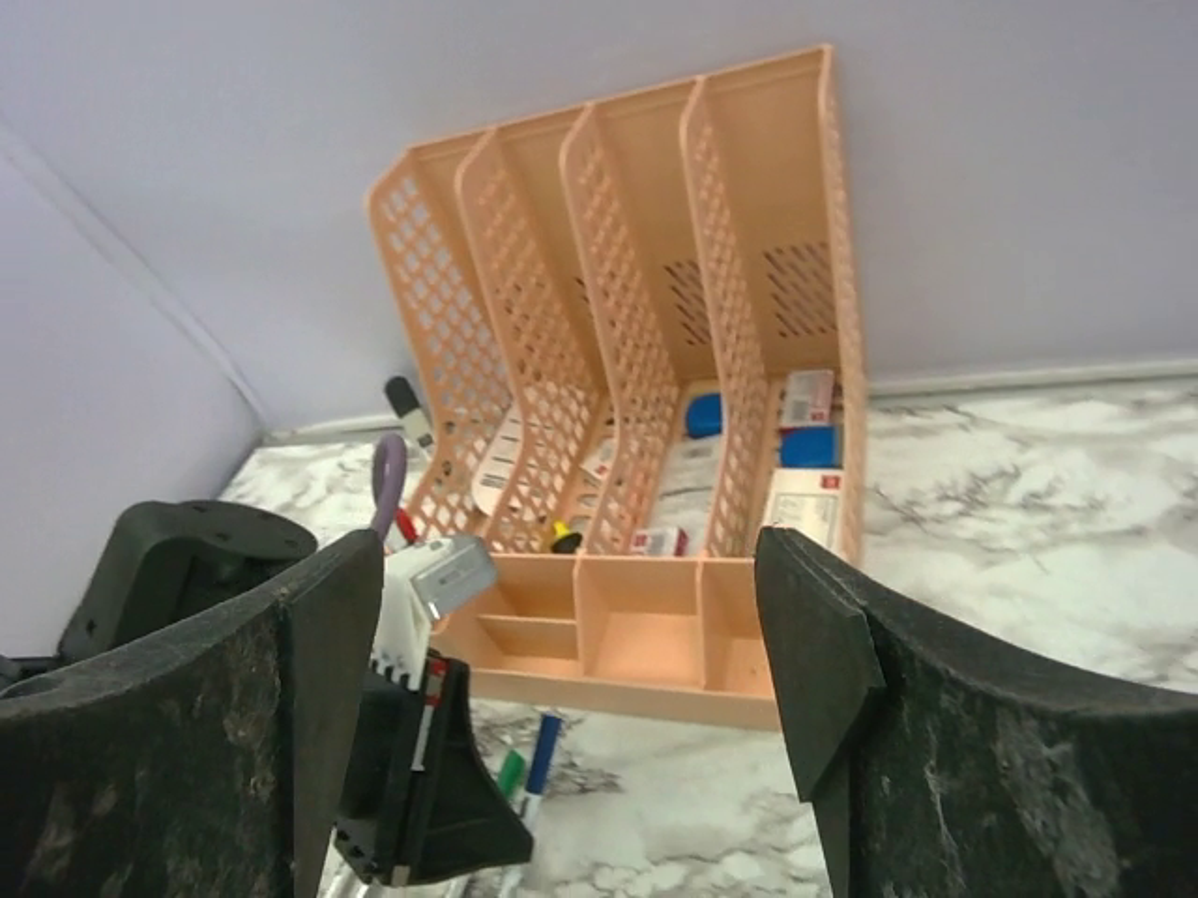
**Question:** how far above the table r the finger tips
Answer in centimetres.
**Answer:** 32.9

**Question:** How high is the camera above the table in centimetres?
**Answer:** 43.7

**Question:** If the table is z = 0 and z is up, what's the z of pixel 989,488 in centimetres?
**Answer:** 0.0

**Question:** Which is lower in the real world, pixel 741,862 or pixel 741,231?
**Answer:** pixel 741,862

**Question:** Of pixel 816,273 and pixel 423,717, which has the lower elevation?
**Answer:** pixel 816,273

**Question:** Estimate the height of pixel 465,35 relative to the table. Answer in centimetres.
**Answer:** 33.5

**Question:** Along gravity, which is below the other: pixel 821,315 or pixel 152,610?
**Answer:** pixel 821,315

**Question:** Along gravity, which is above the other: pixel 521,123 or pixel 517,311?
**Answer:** pixel 521,123

